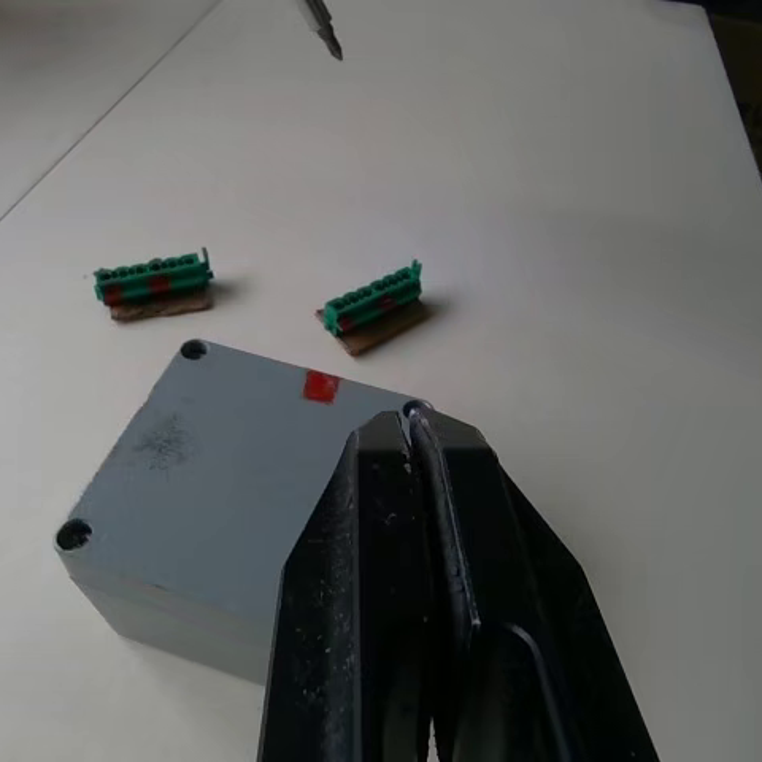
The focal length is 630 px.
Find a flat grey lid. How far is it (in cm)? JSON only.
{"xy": [218, 478], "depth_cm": 15.4}
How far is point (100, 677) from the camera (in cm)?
17.5
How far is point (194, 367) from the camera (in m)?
0.18
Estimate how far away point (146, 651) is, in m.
0.18
